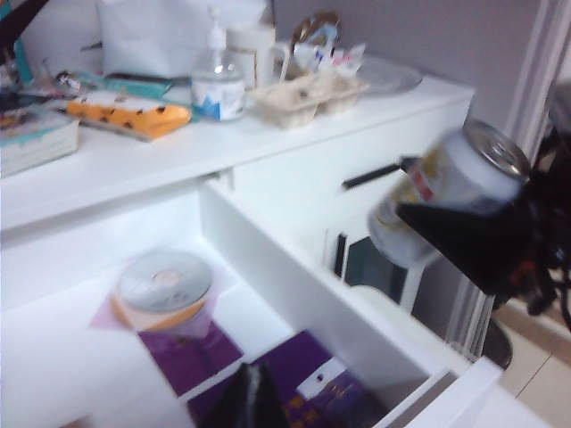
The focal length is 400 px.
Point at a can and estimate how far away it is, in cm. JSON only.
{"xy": [475, 171], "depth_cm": 26.1}
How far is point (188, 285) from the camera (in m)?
0.556
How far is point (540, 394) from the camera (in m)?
1.491
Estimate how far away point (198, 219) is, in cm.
62.7
